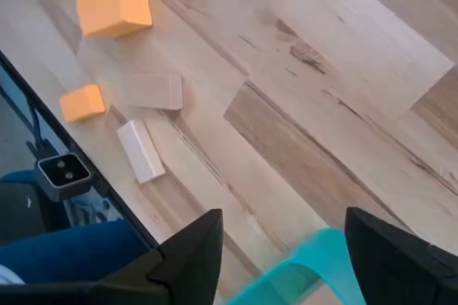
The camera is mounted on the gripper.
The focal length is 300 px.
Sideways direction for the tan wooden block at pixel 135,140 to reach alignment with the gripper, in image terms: right.
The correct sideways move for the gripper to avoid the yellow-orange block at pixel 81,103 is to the right.
